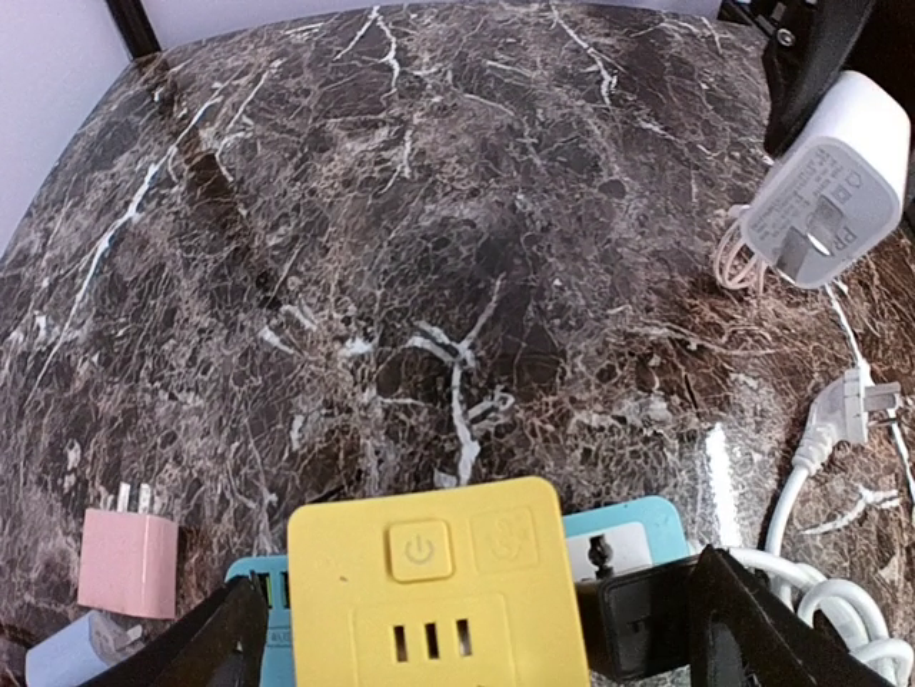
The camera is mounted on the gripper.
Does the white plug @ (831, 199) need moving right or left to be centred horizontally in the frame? left
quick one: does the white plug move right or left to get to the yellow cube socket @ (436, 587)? left
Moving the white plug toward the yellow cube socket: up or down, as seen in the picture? down
